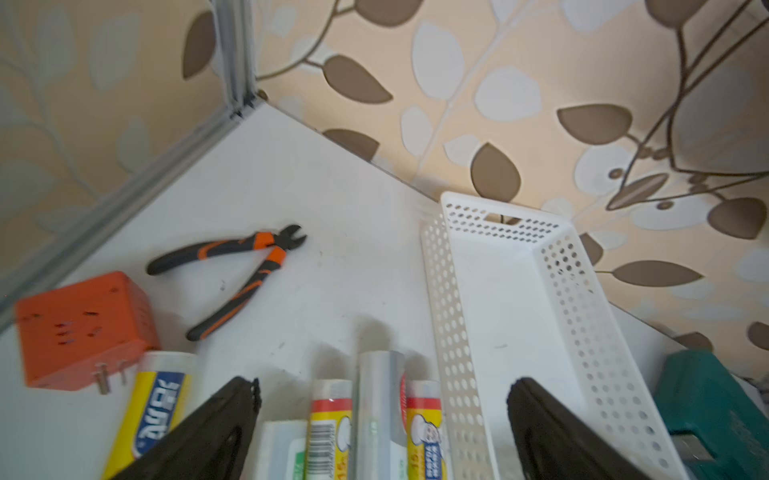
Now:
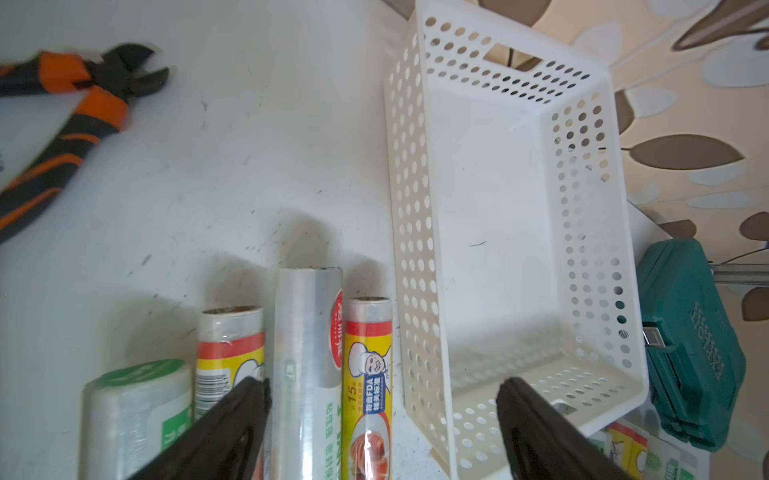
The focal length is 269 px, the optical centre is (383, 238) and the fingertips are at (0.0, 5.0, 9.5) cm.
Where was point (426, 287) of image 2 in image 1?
[464, 369]
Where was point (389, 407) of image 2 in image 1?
[445, 477]
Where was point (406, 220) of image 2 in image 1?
[444, 322]
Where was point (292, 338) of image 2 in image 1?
[373, 402]
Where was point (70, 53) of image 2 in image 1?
[267, 231]
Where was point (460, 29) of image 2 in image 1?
[466, 207]
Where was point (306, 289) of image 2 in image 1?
[382, 365]
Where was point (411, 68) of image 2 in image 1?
[440, 228]
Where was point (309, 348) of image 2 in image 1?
[386, 409]
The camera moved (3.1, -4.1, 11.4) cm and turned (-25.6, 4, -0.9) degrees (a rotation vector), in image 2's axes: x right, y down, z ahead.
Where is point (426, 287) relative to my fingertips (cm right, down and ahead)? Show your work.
Same point in image 1: (464, 369)
Lens distortion: small, but non-square pixels can throw off triangulation
Depth by eye: about 20.8 cm
Right of the camera: about 3.3 cm
Down from the camera: about 3.6 cm
From the fingertips = (right, down, depth) - fingertips = (3.3, 3.6, 20.8) - (0.0, 5.0, 9.5) = (3.3, -1.4, 11.3) cm
Between the fingers? no
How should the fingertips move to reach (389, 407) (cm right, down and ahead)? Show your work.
Same point in image 1: (445, 477)
Lens distortion: small
Without the rotation = (445, 477) rotated by (25.6, -4, 0.9) degrees = (412, 314)
Shift in y = 314 - 407 = -93 px
Pixels from centre = 314 - 238 = 76 px
Depth = (focal length * move down - pixels from centre * move ahead) / shift = (269 * (-4.1) - 76 * 11.4) / (-93) = (-1102.9 - 866.4) / (-93) = -1969.3 / (-93) = 21.2 cm
Right of the camera: about 0.5 cm
Down from the camera: about 12.5 cm
From the fingertips = (right, down, depth) - fingertips = (0.5, 12.5, 21.2) - (0.0, 5.0, 9.5) = (0.5, 7.5, 11.7) cm
Between the fingers? no
